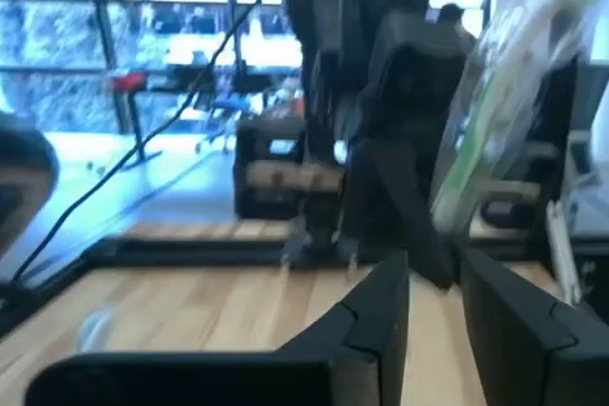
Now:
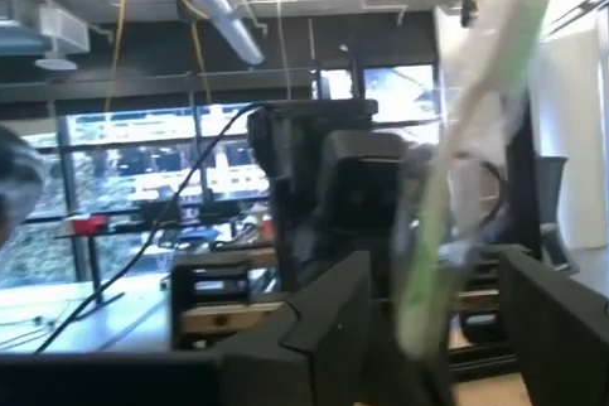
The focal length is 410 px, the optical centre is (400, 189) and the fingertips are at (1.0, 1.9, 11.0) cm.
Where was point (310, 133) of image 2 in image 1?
[366, 8]
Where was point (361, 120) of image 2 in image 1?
[416, 2]
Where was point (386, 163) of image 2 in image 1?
[437, 51]
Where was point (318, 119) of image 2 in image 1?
out of view
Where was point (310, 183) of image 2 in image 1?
[362, 61]
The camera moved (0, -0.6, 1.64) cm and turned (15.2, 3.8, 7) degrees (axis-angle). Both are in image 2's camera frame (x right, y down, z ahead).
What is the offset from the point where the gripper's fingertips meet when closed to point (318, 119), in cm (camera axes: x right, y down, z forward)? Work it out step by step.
In image 1: out of view, so can't triangulate
Depth by eye ≈ 25.8 cm
Right of the camera = (x - centre x) * depth / focal length = (318 - 400) * 25.8 / 410 = -5.2 cm
Down from the camera = (y - centre y) * depth / focal length = (119 - 189) * 25.8 / 410 = -4.4 cm
Offset = (right, down, depth) - fingertips = (-5.2, -4.4, 25.8) - (1.0, 1.9, 11.0) = (-6.2, -6.3, 14.8) cm
Between the fingers? no
